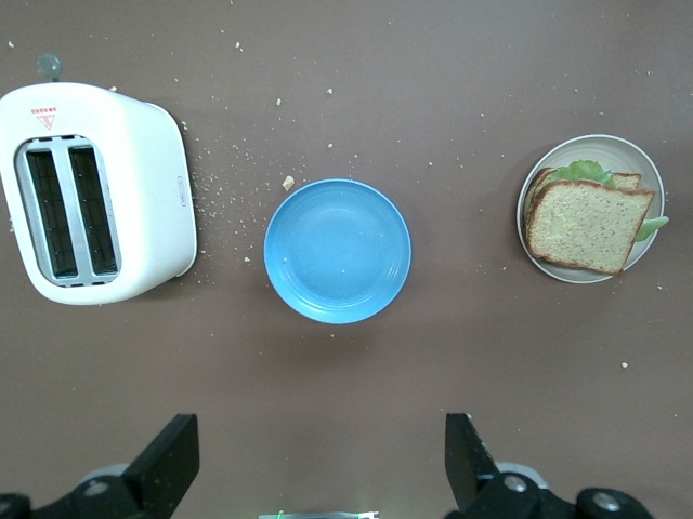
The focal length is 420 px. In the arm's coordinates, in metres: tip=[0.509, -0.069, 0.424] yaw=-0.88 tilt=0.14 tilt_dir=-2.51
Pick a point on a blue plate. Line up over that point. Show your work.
Blue plate: pixel (338, 243)
Spot straight below the gripper: (345, 240)
Gap right in the image ≈ -0.010 m
Gap up in the image ≈ -0.004 m
Image right, in the arm's axes = (cos(yaw), sin(yaw)) = (cos(-0.88), sin(-0.88)) = (0.637, -0.771)
Image up, in the arm's axes = (-sin(yaw), cos(yaw)) = (0.771, 0.637)
Move = gap right · image right + gap up · image up = -0.010 · (0.637, -0.771) + (-0.004) · (0.771, 0.637) = (-0.009, 0.005) m
Target = tip + move = (0.509, -0.069) + (-0.009, 0.005) = (0.500, -0.064) m
Length of the move = √((-0.009)² + 0.005²) = 0.010 m
Lined up to begin with (within 0.02 m)? 0.010 < 0.02, so yes
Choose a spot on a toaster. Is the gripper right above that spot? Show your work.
Toaster: pixel (94, 168)
Spot straight below the gripper: (345, 240)
Gap right in the image ≈ -0.258 m
Gap up in the image ≈ 0.103 m
Image right, in the arm's axes = (cos(yaw), sin(yaw)) = (cos(-0.88), sin(-0.88)) = (0.637, -0.771)
Image up, in the arm's axes = (-sin(yaw), cos(yaw)) = (0.771, 0.637)
Move = gap right · image right + gap up · image up = -0.258 · (0.637, -0.771) + 0.103 · (0.771, 0.637) = (-0.085, 0.265) m
Target = tip + move = (0.509, -0.069) + (-0.085, 0.265) = (0.424, 0.196) m
Length of the move = √((-0.085)² + 0.265²) = 0.278 m
Lined up (within 0.02 m)? 0.278 ≥ 0.02, so no
